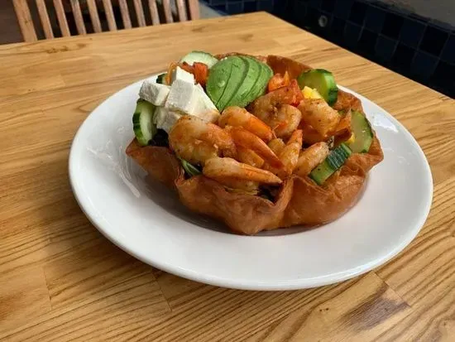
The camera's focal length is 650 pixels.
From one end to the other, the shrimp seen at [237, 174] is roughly 61 millimeters.
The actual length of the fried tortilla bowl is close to 202 millimeters.
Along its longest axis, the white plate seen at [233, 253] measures 273 millimeters.
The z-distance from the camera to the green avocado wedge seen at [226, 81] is 592 millimeters.
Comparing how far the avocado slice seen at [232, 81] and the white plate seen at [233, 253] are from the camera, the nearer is the white plate.
